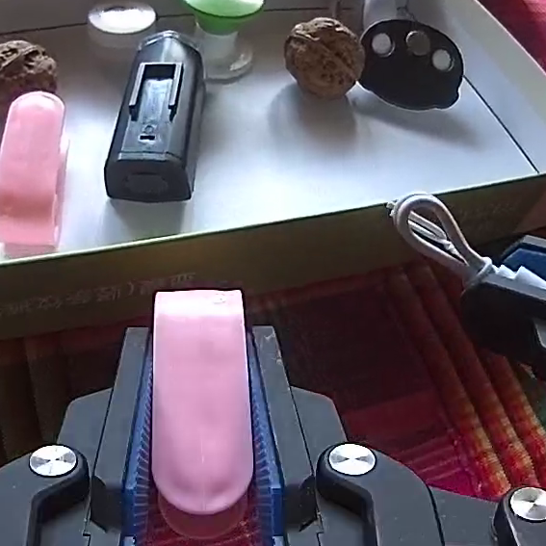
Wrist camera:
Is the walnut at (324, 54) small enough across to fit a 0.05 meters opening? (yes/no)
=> Yes
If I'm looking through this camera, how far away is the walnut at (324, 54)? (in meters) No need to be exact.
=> ~0.22 meters
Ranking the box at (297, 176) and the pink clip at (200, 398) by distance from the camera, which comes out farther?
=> The box
